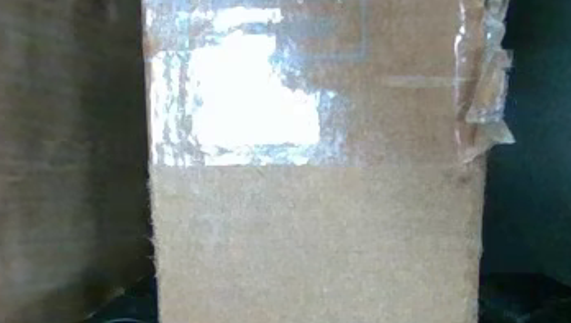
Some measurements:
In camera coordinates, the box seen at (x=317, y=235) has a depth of 0.11 m.
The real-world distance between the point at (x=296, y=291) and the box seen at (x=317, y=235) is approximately 0.01 m.
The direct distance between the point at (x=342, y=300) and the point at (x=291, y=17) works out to 0.05 m.
